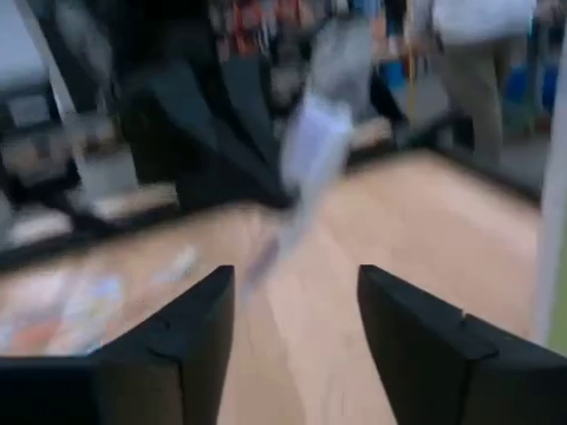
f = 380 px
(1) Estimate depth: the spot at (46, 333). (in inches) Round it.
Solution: approximately 16 in
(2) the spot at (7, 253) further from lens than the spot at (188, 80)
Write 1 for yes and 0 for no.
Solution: 1
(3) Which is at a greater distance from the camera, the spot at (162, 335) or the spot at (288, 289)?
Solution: the spot at (288, 289)
